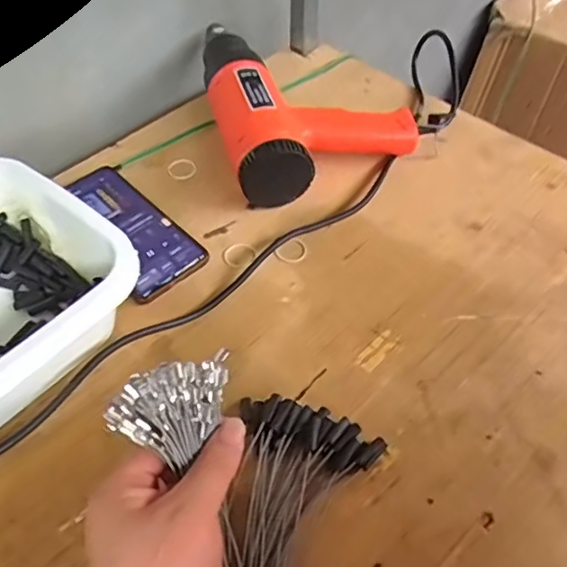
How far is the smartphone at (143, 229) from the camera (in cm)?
54.6
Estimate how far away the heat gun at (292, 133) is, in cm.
63.0
